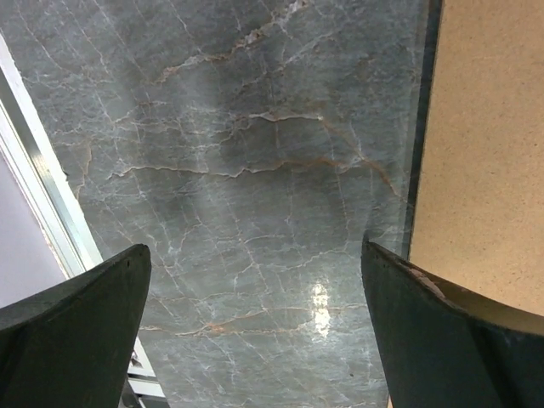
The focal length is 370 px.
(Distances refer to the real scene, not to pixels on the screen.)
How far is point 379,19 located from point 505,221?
0.08 metres

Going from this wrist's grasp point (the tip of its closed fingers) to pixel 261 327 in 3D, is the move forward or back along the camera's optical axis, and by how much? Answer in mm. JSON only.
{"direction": "forward", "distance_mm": 43}

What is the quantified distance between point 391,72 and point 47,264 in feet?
0.81

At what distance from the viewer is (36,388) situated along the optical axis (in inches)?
2.78

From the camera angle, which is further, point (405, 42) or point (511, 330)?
point (405, 42)

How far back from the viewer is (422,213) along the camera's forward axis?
13.7 centimetres

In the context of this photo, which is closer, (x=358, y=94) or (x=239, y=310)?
(x=358, y=94)

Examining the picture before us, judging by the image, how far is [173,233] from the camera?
16.5 cm

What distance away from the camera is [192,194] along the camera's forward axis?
15.1 cm

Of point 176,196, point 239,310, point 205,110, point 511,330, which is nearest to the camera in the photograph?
point 511,330

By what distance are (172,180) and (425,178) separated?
0.315ft

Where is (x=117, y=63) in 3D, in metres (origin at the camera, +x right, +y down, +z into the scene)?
(-0.053, -0.049, 0.124)

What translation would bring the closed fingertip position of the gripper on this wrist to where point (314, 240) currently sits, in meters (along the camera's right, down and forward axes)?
(0.025, -0.004, 0.004)

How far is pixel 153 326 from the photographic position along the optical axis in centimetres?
20.9

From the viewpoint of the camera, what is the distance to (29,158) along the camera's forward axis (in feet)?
0.59

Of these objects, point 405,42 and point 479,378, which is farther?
point 405,42

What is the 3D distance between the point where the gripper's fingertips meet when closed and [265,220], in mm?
13

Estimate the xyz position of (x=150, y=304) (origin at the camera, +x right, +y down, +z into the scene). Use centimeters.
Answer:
(-6.6, 5.5, 19.8)

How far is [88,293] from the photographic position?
0.09 m

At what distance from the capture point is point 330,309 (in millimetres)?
175

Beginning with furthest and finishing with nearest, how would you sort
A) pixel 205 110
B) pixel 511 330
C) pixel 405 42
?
pixel 205 110 → pixel 405 42 → pixel 511 330

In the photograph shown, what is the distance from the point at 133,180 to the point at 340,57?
9.5 centimetres

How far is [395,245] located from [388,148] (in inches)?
1.69

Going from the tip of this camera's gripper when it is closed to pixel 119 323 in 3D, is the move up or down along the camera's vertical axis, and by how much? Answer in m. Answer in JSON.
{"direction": "down", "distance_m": 0.018}

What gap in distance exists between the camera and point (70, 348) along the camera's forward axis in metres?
0.08

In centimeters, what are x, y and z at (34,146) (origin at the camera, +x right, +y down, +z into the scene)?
(-11.8, -2.8, 17.6)

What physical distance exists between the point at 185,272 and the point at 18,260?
128 millimetres
